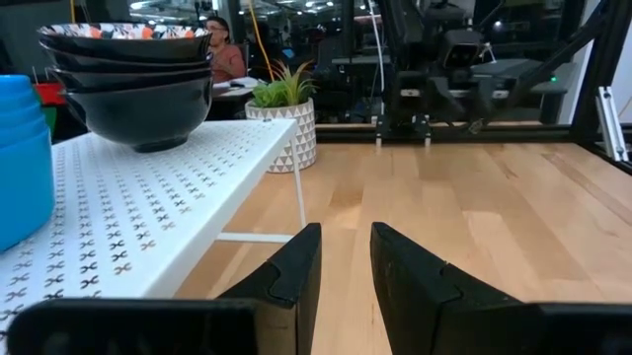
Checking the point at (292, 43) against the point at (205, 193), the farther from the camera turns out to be the point at (292, 43).
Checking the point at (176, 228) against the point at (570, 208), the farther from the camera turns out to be the point at (570, 208).
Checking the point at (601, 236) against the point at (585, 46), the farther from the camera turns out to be the point at (585, 46).
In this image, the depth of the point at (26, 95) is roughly 156 millimetres.
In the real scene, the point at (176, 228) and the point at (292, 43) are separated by 3053 millimetres, point to point.
